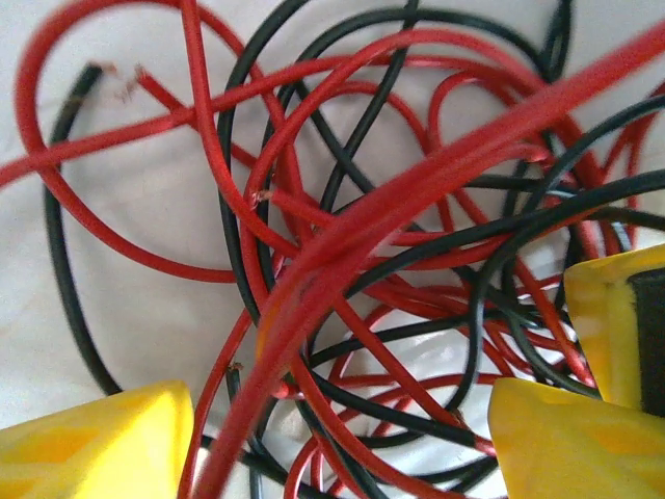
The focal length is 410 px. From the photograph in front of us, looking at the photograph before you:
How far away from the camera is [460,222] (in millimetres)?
135

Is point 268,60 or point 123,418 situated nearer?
point 123,418

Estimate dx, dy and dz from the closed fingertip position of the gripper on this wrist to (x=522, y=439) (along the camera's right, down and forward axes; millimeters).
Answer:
(35, 2, -14)

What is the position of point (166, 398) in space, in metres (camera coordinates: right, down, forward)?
(-0.034, 0.031, 0.083)

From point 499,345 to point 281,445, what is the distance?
0.077 metres

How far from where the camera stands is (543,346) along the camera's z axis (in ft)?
0.432

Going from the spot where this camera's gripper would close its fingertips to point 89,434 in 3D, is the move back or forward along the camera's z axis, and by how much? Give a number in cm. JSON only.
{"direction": "back", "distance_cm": 2.5}

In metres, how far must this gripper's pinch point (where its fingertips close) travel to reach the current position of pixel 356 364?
0.039

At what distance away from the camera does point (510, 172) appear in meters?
0.133

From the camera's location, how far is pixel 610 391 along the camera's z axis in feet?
0.271

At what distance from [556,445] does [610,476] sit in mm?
12

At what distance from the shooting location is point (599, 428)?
7.0 centimetres

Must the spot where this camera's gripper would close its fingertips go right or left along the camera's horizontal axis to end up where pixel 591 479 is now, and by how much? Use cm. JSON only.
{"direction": "right", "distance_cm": 3.6}

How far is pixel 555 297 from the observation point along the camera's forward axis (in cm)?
13.4

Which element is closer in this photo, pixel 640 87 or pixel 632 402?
pixel 632 402

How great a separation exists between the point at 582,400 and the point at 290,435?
8.5cm

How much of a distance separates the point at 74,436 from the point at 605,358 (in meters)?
0.100

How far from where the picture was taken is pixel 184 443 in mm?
92

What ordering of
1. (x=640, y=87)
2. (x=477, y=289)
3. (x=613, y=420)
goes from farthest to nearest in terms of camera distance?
(x=640, y=87)
(x=477, y=289)
(x=613, y=420)

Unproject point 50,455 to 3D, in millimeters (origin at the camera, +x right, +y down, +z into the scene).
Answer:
(-43, 32, 62)

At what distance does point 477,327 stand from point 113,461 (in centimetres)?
9.1

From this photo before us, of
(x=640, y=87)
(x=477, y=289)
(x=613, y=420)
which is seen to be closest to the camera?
(x=613, y=420)

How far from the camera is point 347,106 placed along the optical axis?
4.94 inches

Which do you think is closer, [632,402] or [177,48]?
[632,402]

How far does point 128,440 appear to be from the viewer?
6.9cm

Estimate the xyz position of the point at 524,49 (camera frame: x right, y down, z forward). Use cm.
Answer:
(6.2, -6.4, 13.0)

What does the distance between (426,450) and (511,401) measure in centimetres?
6.8
